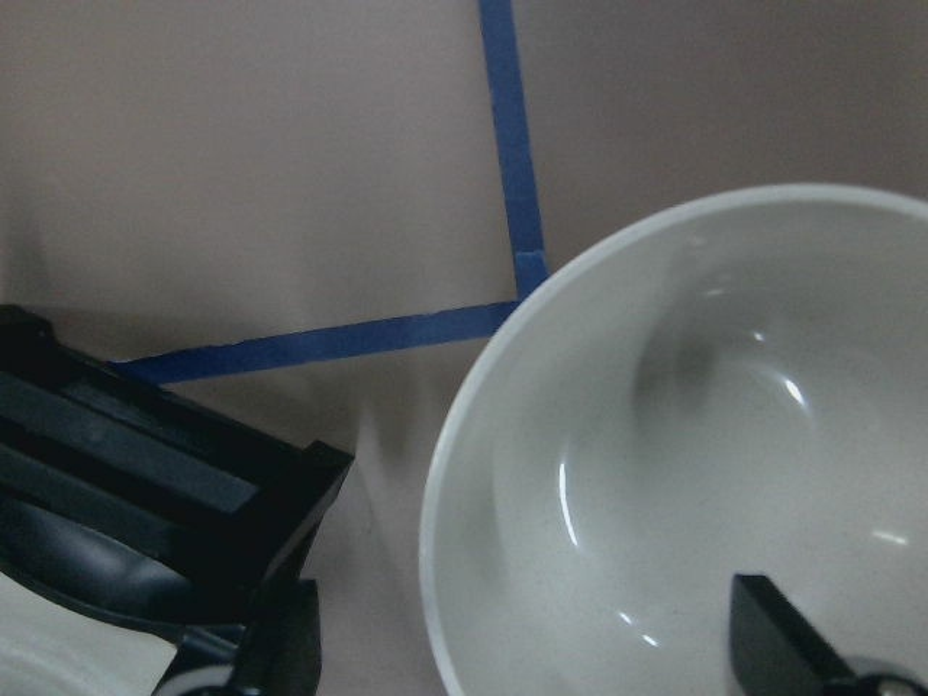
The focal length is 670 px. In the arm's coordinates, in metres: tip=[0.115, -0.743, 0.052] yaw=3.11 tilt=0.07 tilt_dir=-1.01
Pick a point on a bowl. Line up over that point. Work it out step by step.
Bowl: pixel (698, 412)
Where the gripper would land: (516, 548)
Error right in the picture ≈ 0.055 m
Error up in the picture ≈ 0.036 m
Picture right, in the arm's axes = (cos(yaw), sin(yaw)) = (cos(3.11), sin(3.11)) = (-1.000, 0.032)
Picture up, in the arm's axes = (-sin(yaw), cos(yaw)) = (-0.032, -1.000)
Move = error right · picture right + error up · picture up = 0.055 · (-1.000, 0.032) + 0.036 · (-0.032, -1.000) = (-0.056, -0.034) m
Target = tip + move = (0.115, -0.743) + (-0.056, -0.034) = (0.059, -0.777) m
Distance to move = √((-0.056)² + (-0.034)²) = 0.066 m
Lined up to begin with (within 0.02 m)? 0.066 ≥ 0.02, so no
